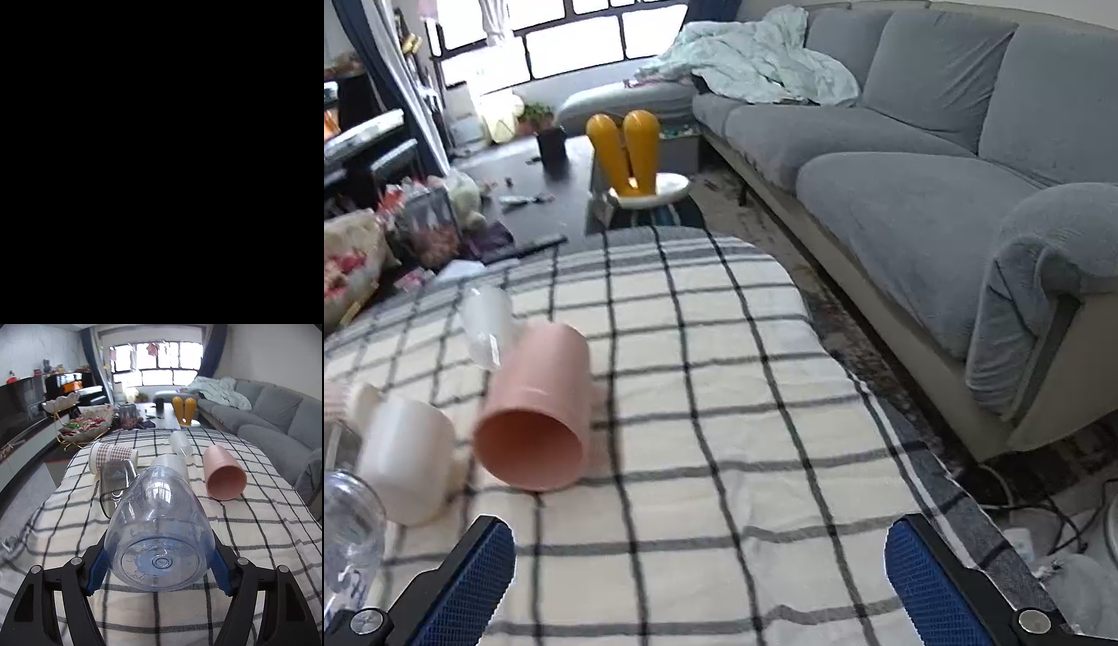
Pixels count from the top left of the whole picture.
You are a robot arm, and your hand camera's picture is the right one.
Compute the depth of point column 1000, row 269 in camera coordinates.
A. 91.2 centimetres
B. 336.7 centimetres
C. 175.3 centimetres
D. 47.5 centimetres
D. 47.5 centimetres
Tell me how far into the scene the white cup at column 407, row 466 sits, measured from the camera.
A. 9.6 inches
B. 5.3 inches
A. 9.6 inches
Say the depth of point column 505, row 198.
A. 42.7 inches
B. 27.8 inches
A. 42.7 inches
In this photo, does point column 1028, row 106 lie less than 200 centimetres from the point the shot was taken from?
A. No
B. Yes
B. Yes
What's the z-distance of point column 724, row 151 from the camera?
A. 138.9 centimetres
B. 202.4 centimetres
B. 202.4 centimetres
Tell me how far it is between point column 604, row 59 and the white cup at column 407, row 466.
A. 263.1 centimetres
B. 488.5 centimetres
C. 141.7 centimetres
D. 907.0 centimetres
B. 488.5 centimetres
